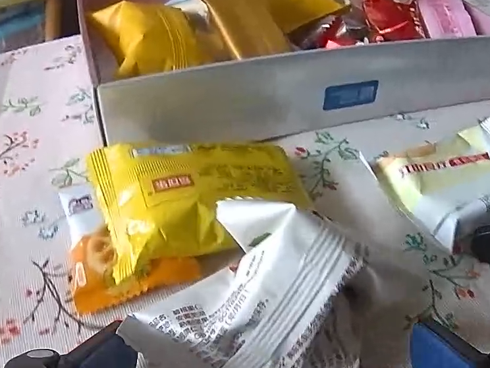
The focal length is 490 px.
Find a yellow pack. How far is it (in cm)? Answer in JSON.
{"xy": [182, 201], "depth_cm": 17.1}
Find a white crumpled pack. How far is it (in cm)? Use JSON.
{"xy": [262, 318], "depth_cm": 13.2}
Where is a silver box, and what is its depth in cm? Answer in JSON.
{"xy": [301, 95], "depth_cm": 23.7}
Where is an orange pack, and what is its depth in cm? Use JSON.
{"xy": [97, 284], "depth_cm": 17.3}
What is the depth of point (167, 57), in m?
0.230
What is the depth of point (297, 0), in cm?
29.6
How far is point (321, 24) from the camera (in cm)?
29.2
